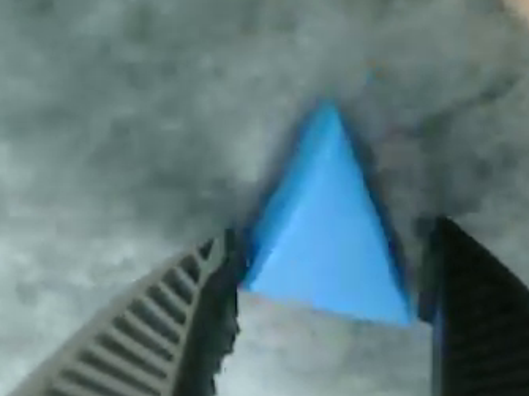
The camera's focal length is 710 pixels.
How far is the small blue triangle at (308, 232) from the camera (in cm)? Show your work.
True size ≈ 2.1 cm
Endpoints: (253, 251), (376, 211)
Size in the image = √((376 − 253)² + (251 − 211)²) = 129 px
Depth = focal length × true size ÷ size in the image = 710 × 2.1 ÷ 129 = 11.6 cm
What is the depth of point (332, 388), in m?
0.145
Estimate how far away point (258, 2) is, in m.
0.095
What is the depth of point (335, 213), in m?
0.109
